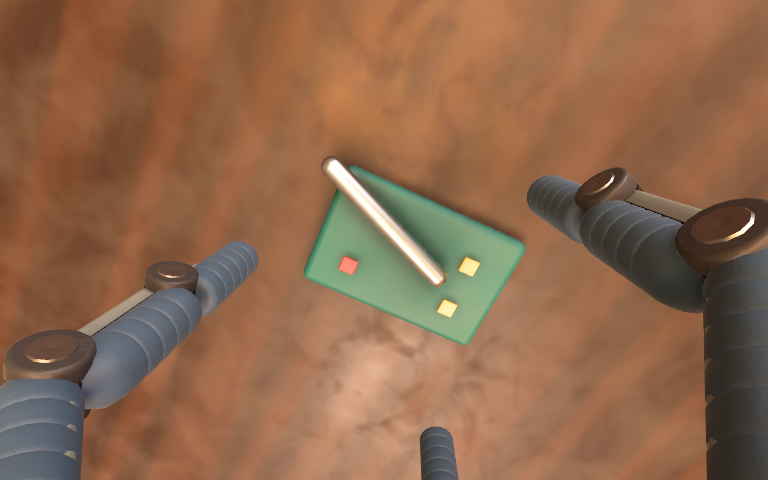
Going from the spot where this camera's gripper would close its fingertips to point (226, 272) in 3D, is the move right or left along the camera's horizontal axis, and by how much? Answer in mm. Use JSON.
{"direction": "left", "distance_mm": 64}

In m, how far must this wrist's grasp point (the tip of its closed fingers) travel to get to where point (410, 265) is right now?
0.075

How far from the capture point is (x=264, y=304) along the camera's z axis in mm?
264

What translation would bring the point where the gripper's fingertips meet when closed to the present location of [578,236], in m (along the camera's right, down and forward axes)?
(0.047, -0.029, -0.053)

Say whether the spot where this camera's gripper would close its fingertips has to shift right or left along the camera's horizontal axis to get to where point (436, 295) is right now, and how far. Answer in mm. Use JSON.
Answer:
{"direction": "right", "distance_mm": 24}

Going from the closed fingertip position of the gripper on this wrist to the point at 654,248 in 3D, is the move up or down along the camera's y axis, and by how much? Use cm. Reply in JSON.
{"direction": "up", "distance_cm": 2.7}

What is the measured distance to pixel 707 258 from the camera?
0.204ft

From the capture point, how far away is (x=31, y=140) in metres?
0.238

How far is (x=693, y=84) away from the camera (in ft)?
0.672

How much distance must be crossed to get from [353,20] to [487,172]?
11.2 centimetres

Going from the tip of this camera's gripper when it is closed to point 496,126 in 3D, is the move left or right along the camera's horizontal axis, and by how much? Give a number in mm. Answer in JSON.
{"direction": "right", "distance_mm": 55}

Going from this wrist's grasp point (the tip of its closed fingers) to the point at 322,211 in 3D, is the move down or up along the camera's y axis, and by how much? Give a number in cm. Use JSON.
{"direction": "up", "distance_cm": 4.6}

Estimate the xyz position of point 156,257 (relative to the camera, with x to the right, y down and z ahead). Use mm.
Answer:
(-153, 12, 258)

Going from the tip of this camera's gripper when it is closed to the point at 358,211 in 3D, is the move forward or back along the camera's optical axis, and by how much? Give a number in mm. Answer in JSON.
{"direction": "forward", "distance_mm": 64}

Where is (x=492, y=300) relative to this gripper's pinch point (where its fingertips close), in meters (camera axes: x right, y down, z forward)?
(0.059, 0.010, 0.078)

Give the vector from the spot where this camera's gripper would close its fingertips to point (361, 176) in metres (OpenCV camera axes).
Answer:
(-0.022, -0.065, 0.058)

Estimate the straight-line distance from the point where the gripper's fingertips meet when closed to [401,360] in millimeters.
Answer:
122

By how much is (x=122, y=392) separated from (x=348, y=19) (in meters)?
0.197

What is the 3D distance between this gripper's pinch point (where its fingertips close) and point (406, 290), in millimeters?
79

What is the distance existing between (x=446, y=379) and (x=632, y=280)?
0.214m
